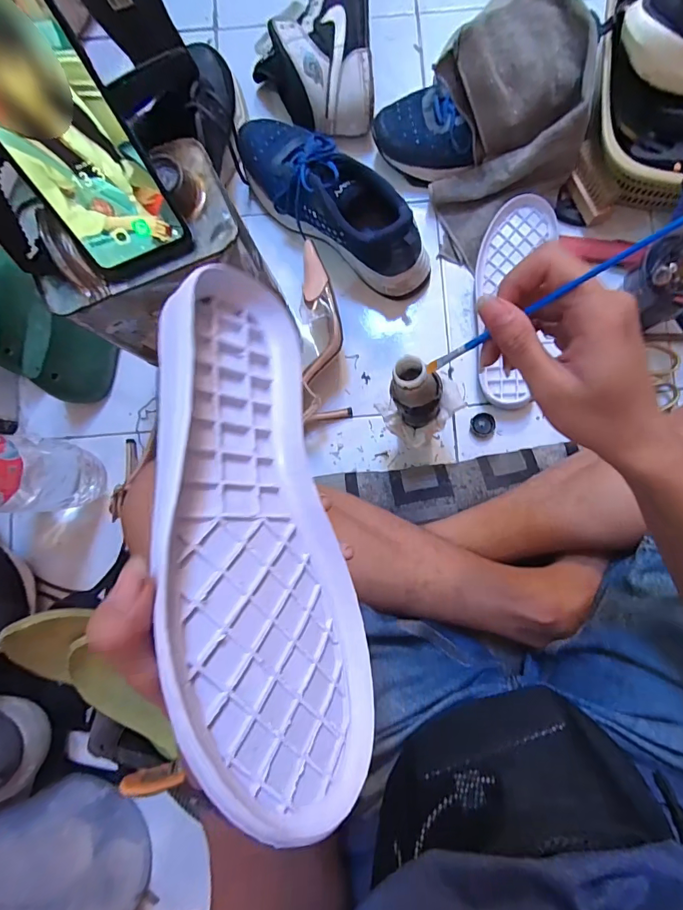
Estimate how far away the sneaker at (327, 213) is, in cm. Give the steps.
Opposite edges: (237, 133), (429, 271)
Physical span across the line of sight ≈ 29.9 cm
Span in pixels = √((429 − 237)² + (271 − 133)²) = 236 px
Focal length ≈ 410 px
Depth = focal length × physical span / span in pixels = 410 × 29.9 / 236 = 51.9 cm
